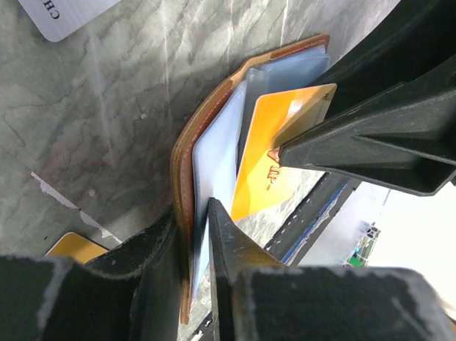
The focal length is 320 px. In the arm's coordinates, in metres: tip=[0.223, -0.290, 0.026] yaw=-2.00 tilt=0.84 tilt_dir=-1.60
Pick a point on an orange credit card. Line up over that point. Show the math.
Orange credit card: at (290, 110)
Going straight down, the gripper lands at: (174, 188)
Error right in the image ≈ 0.054 m
Error up in the image ≈ 0.034 m
Image right, in the arm's axes = (cos(yaw), sin(yaw)) = (cos(-2.00), sin(-2.00)) = (-0.416, -0.909)
Image up, in the arm's axes = (-sin(yaw), cos(yaw)) = (0.909, -0.416)
Move = error right * image right + error up * image up = 0.054 * (-0.416, -0.909) + 0.034 * (0.909, -0.416) = (0.008, -0.063) m
New position = tip + move = (0.223, -0.290) + (0.008, -0.063) = (0.231, -0.353) m
Distance to move = sqrt(0.008^2 + (-0.063)^2) = 0.064 m
Lined up before moving (within 0.02 m)? 0.064 >= 0.02, so no
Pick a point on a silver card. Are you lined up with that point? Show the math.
Silver card: at (61, 9)
Going straight down, the gripper lands at: (174, 188)
Error right in the image ≈ -0.039 m
Error up in the image ≈ 0.085 m
Image right, in the arm's axes = (cos(yaw), sin(yaw)) = (cos(-2.00), sin(-2.00)) = (-0.416, -0.909)
Image up, in the arm's axes = (-sin(yaw), cos(yaw)) = (0.909, -0.416)
Move = error right * image right + error up * image up = -0.039 * (-0.416, -0.909) + 0.085 * (0.909, -0.416) = (0.093, 0.000) m
New position = tip + move = (0.223, -0.290) + (0.093, 0.000) = (0.316, -0.290) m
Distance to move = sqrt(0.093^2 + 0.000^2) = 0.093 m
Lined up (within 0.02 m)? 0.093 >= 0.02, so no
